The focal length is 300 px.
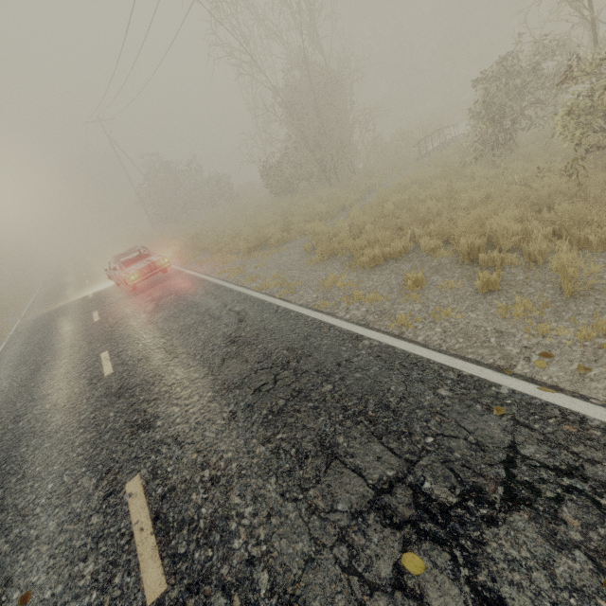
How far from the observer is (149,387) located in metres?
5.40

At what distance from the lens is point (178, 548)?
277 centimetres

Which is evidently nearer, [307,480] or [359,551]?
[359,551]

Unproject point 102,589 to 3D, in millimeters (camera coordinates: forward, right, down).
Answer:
(2697, -1783, 2550)

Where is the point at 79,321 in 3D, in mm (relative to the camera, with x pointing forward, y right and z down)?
(11141, -8234, 679)

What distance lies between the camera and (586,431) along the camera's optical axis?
101 inches

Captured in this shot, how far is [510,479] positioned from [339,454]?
4.75 ft

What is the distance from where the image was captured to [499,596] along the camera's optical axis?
73.9 inches

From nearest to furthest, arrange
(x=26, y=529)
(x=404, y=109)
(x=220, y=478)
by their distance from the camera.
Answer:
(x=220, y=478) → (x=26, y=529) → (x=404, y=109)

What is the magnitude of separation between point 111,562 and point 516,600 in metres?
3.35

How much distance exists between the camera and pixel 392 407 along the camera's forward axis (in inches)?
132

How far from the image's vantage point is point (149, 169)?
32.1m

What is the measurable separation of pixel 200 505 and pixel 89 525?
138 cm

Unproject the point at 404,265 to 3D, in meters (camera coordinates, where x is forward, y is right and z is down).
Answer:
(6.69, 2.25, -0.83)

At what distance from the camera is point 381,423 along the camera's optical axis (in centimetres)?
323

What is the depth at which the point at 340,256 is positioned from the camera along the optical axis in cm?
848

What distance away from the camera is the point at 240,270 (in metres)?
10.4

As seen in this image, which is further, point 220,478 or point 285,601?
point 220,478

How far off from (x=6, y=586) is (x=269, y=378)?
3.37 meters

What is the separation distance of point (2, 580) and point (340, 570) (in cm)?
361

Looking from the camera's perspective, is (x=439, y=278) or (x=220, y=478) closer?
(x=220, y=478)

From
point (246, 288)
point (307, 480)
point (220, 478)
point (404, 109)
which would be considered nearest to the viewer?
point (307, 480)
